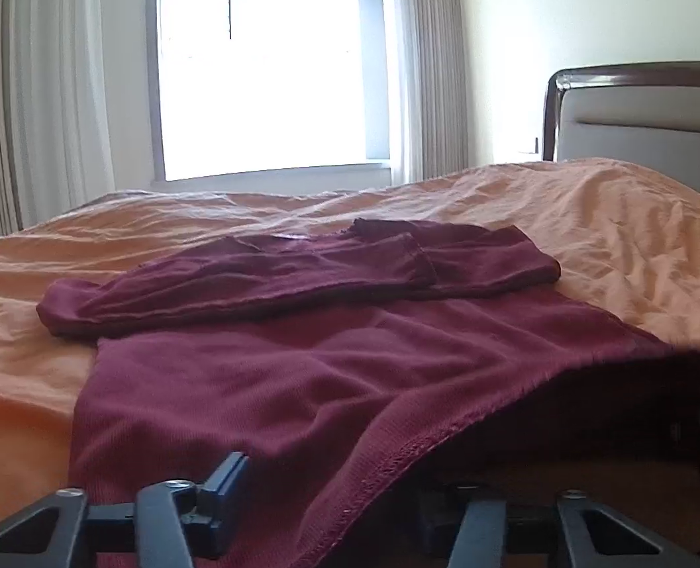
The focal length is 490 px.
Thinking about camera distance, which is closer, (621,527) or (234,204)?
(621,527)

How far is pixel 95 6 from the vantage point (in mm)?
2249

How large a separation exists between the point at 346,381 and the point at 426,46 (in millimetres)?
3011

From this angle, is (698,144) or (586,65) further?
(586,65)

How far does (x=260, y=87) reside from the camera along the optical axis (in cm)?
324.5

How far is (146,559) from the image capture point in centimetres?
6.6

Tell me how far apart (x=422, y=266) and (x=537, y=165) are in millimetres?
829

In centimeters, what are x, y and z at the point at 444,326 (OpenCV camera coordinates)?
(6.9, 3.0, 35.6)

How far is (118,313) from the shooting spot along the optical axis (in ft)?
1.176

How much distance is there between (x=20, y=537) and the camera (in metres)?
0.067

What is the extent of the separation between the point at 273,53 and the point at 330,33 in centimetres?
45.1

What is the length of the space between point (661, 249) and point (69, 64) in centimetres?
283.5

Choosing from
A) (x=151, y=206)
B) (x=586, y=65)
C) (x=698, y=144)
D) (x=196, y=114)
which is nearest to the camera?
(x=151, y=206)

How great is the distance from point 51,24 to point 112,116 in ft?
2.332

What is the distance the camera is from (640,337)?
0.310 meters

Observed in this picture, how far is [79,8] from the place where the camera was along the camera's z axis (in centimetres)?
217.9

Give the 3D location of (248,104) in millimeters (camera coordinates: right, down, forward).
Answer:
(-677, -1254, 3224)

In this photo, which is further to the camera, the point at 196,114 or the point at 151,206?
the point at 196,114

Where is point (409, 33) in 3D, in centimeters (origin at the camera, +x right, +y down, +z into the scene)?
(37.5, -154.3, 275.2)

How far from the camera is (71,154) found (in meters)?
2.382

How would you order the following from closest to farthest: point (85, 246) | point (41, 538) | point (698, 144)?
point (41, 538)
point (85, 246)
point (698, 144)

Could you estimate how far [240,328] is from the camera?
35.6 cm

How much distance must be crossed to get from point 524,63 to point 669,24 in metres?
1.003
